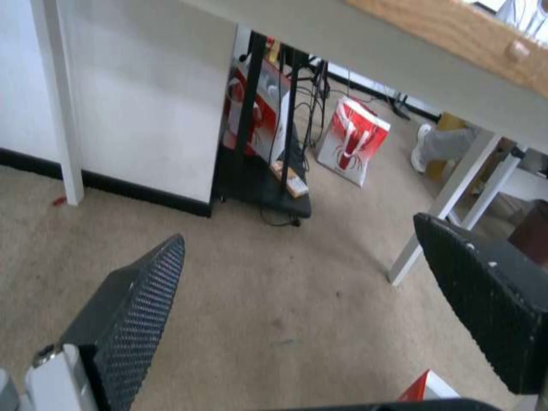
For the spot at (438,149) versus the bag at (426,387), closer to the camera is the bag at (426,387).
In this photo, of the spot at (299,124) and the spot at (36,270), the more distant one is the spot at (299,124).
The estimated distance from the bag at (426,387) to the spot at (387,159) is 1.59m.
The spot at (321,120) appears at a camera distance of 1.95m.
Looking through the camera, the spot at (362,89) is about 2.91m away.
